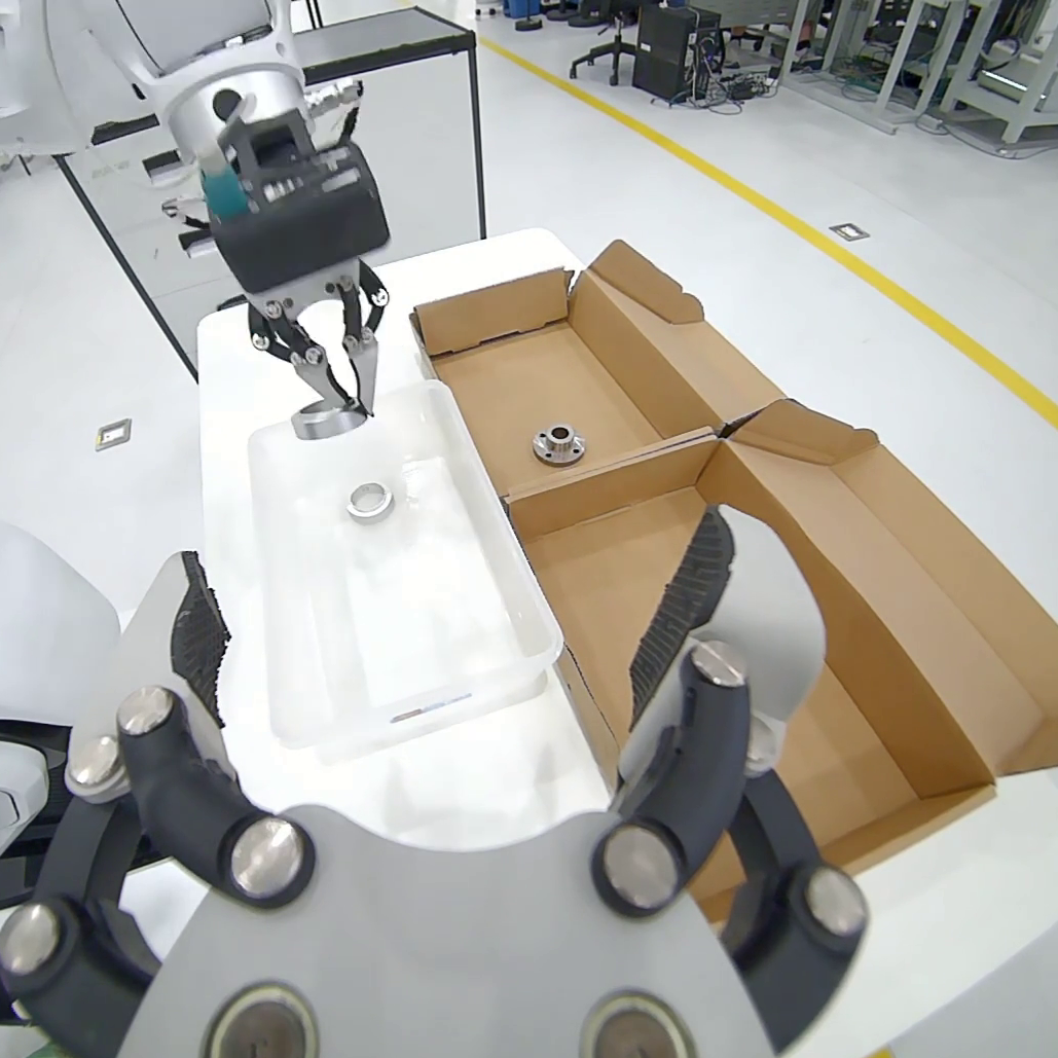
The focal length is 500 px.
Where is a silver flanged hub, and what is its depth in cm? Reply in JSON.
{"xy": [559, 442], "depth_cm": 52.2}
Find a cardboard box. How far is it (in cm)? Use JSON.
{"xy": [948, 684], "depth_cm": 32.6}
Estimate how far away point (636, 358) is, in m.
0.56
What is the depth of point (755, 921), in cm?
6.6
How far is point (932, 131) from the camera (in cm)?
243.0
